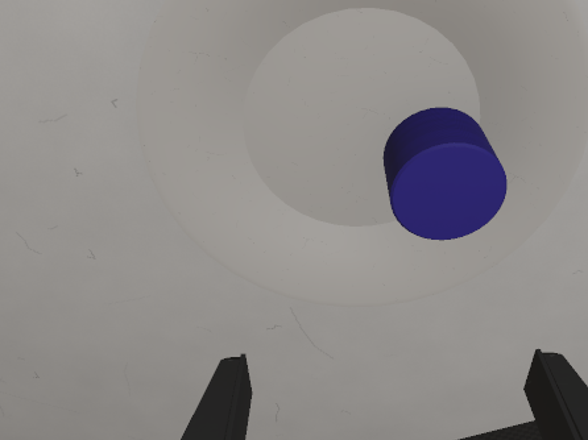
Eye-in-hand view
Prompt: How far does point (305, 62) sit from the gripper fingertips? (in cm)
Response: 12.5 centimetres, roughly.

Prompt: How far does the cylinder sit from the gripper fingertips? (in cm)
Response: 9.2 centimetres, roughly.

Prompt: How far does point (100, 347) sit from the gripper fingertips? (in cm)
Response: 23.7 centimetres, roughly.

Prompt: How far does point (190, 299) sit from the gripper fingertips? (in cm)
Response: 18.4 centimetres, roughly.

